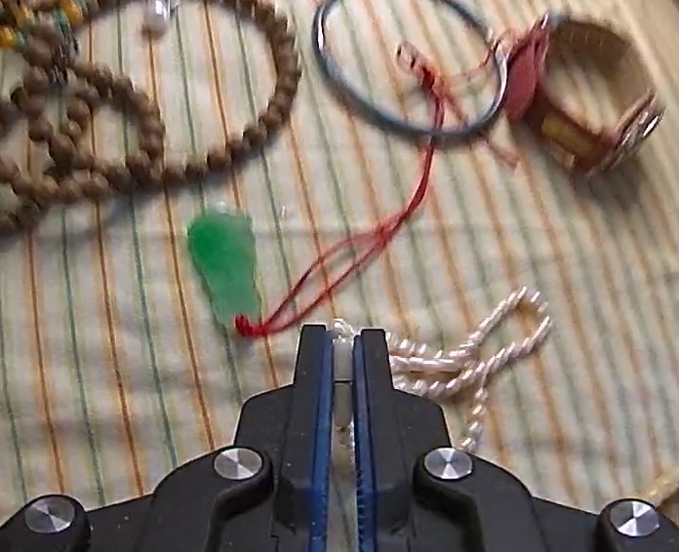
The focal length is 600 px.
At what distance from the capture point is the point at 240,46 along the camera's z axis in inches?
6.93

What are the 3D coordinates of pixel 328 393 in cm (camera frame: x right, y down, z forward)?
(-0.2, 2.0, 10.2)

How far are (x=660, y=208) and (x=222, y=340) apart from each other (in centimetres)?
16.4

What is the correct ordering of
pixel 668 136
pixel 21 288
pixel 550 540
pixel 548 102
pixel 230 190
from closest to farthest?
pixel 550 540, pixel 21 288, pixel 230 190, pixel 548 102, pixel 668 136

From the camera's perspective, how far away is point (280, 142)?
0.170 metres

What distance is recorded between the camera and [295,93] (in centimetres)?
17.4

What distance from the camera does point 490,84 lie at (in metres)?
0.198

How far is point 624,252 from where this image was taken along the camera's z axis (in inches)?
7.53

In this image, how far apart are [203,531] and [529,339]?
0.405ft

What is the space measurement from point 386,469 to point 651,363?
0.136 m

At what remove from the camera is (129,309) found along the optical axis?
0.145 m

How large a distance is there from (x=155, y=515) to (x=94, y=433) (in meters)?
0.072

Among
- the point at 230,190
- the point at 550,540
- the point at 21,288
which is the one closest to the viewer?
the point at 550,540

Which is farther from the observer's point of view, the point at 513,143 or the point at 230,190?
the point at 513,143

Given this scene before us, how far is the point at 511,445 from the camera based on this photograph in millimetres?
160

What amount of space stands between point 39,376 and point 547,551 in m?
0.120

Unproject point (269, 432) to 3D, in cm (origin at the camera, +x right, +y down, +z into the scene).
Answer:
(-1.1, 2.5, 9.3)

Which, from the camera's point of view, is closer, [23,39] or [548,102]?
[23,39]

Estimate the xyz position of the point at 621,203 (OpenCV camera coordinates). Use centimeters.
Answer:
(10.1, -2.4, 19.8)

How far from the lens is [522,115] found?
19.4 centimetres

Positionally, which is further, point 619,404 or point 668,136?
point 668,136

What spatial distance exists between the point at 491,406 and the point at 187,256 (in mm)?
92

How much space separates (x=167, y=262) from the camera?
0.151 meters
